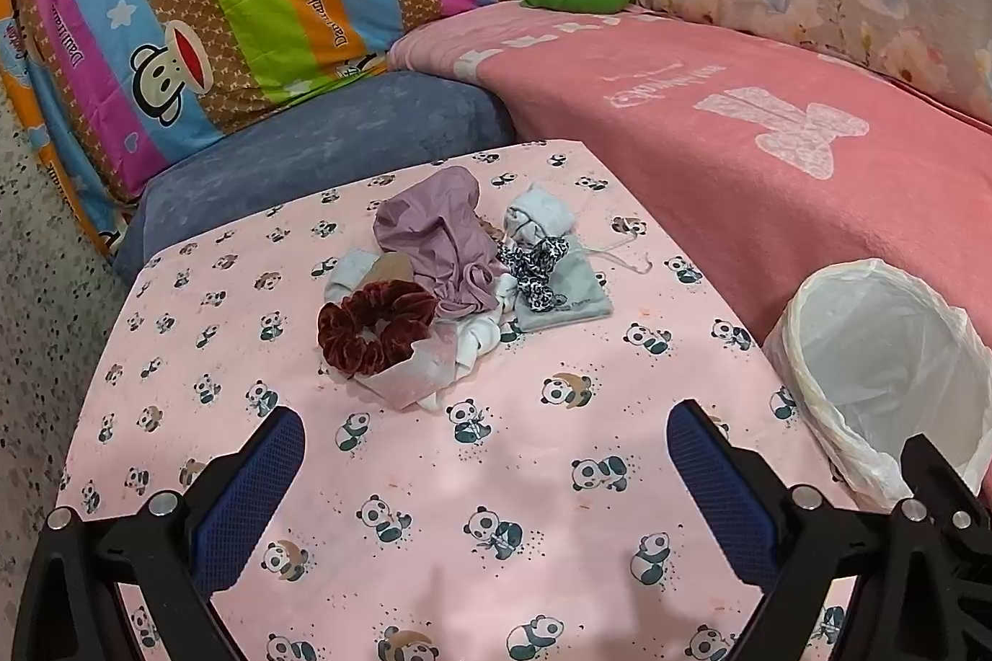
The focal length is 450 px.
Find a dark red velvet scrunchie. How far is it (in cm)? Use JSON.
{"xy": [373, 326], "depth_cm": 30.9}
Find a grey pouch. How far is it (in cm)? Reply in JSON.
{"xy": [571, 298], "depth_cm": 35.9}
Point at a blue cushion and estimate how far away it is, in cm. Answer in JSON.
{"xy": [333, 146], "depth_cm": 71.1}
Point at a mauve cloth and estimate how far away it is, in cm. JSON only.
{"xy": [437, 240], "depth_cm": 35.0}
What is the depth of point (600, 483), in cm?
24.5
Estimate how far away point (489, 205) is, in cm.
47.7
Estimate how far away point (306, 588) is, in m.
0.21
